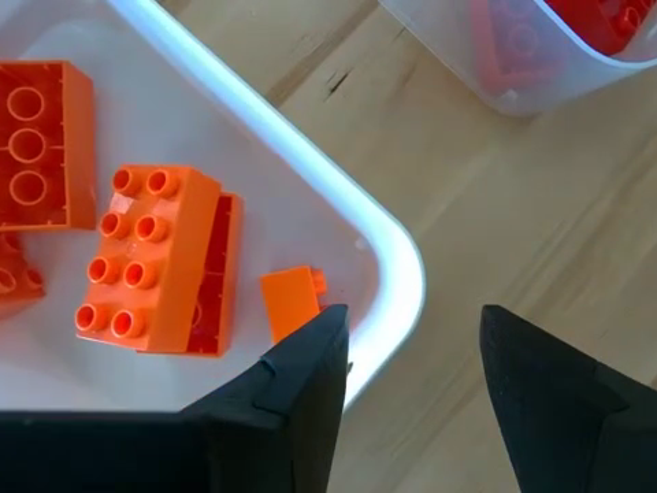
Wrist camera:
- tool tip to the block at (36, 97) (m): 0.175
